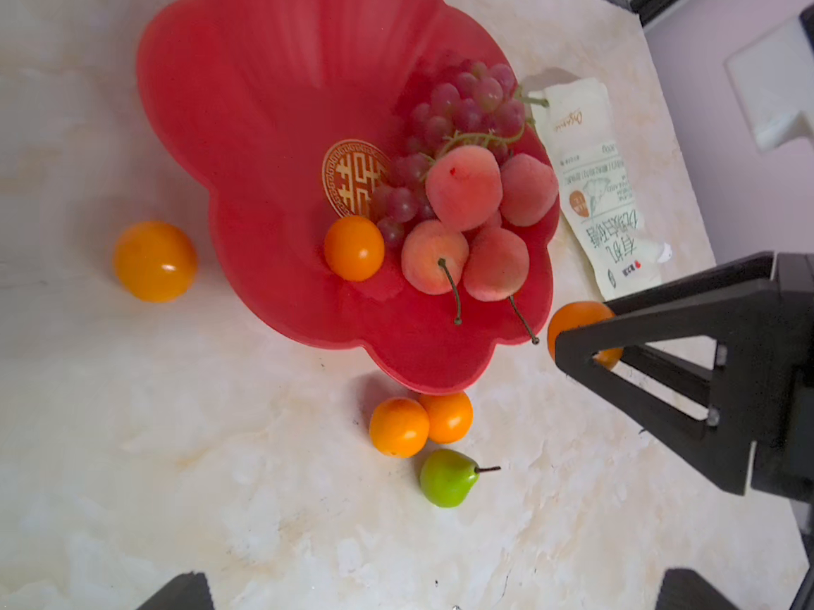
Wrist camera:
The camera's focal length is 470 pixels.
Query: Sweeping a ruler's edge top-to-bottom across the picture, which object does it meet first, the gold emblem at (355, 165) or the orange ball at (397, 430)?
Result: The gold emblem.
Query: Taking image rows numbered from the bottom, is the row of the gold emblem minus the row of the orange ball positive or negative?
Result: Positive.
Query: Gripper yanks the gold emblem sideways, camera view: which way does it go, left or right?
Result: Right.
